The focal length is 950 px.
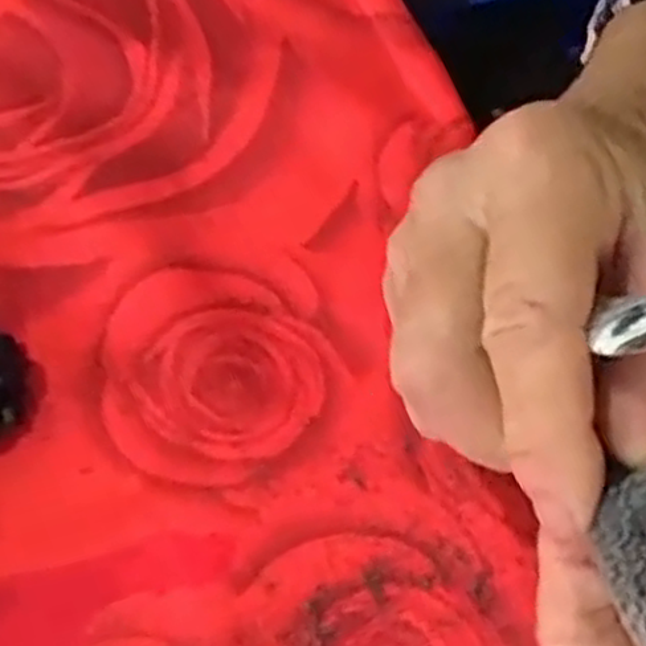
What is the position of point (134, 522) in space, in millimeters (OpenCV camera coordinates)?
(-55, 59, 283)

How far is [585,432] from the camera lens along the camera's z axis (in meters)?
0.179

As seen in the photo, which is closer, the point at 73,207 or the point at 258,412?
the point at 258,412

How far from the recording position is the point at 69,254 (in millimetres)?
320

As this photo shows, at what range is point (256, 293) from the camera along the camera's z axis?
0.309 meters

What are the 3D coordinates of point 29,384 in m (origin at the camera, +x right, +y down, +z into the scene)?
(-0.090, 0.019, 0.300)

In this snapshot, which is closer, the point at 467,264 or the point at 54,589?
the point at 467,264

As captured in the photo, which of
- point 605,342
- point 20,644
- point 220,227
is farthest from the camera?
point 220,227

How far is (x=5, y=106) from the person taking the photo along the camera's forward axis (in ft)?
1.139

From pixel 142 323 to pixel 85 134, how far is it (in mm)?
77

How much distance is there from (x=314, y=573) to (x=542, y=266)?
0.130 meters

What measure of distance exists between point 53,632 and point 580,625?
0.153 metres

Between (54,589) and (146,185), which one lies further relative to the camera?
(146,185)

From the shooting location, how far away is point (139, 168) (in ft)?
1.087

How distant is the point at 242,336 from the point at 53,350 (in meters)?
0.061

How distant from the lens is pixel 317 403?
29.0 cm

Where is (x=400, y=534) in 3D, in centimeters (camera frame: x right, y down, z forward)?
(2.3, 6.2, 27.4)

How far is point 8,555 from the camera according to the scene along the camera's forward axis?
0.283 m

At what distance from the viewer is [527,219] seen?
18.6 cm

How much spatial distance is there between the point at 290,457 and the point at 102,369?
0.068m

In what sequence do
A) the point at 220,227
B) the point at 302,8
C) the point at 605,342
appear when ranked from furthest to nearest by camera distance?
the point at 302,8
the point at 220,227
the point at 605,342

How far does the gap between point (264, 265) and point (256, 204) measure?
0.074ft

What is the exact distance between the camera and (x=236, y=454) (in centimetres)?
28.5
